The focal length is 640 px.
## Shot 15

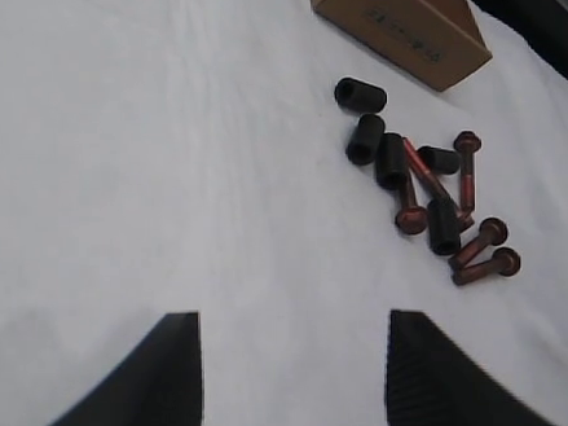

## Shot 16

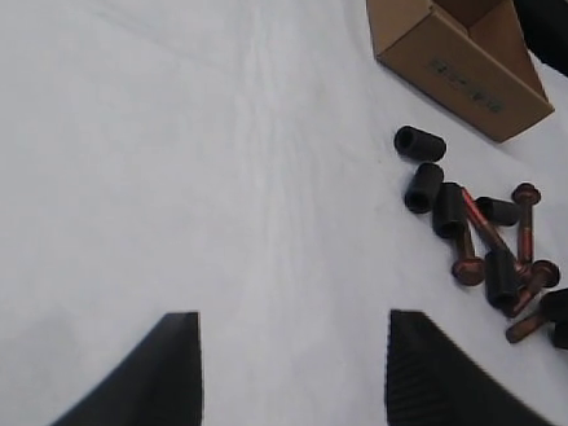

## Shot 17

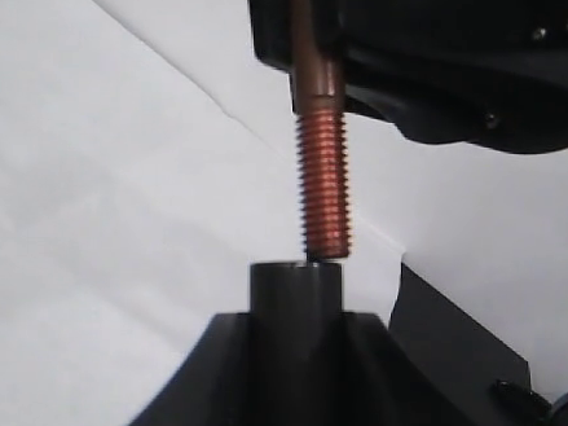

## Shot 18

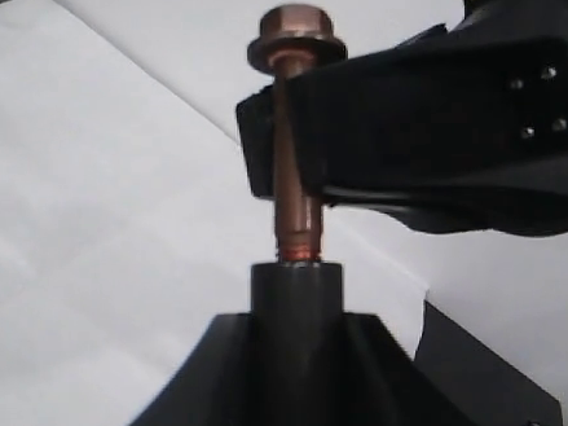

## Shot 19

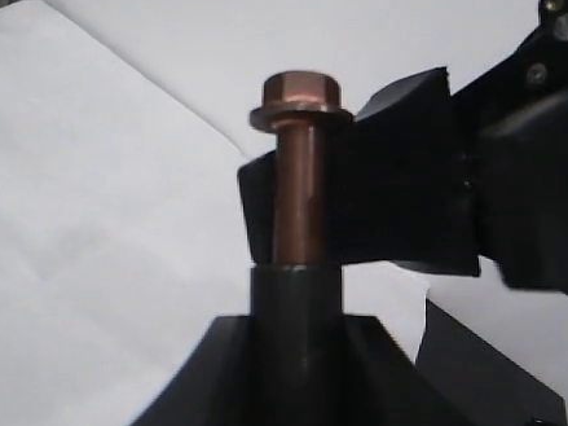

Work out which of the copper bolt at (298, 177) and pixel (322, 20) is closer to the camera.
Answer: the copper bolt at (298, 177)
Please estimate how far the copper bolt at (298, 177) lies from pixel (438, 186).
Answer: 5.8 cm
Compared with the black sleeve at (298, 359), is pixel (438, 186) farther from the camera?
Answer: yep
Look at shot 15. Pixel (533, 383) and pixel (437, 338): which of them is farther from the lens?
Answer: pixel (533, 383)
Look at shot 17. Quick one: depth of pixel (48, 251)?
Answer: 44.4 cm
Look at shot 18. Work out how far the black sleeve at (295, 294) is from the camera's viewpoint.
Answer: 11.0 cm
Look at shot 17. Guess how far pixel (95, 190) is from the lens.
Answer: 51.8 cm
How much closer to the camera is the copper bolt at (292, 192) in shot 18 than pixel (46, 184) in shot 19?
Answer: 40.8 cm
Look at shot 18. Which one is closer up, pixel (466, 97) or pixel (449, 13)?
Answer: pixel (466, 97)
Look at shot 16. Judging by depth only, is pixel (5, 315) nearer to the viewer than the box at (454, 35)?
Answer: yep
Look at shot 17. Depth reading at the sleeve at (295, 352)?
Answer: 10.7 cm
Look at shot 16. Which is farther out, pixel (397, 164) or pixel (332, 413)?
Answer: pixel (397, 164)
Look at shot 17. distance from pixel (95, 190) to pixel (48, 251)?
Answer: 8.6 cm
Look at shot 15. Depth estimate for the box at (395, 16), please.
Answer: 44.6 cm
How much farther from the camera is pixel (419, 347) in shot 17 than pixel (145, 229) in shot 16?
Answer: 36.7 cm
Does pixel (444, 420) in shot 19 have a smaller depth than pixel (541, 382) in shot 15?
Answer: yep
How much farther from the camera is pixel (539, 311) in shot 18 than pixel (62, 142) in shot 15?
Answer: 43.0 cm
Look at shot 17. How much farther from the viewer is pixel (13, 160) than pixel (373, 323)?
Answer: 37.8 cm
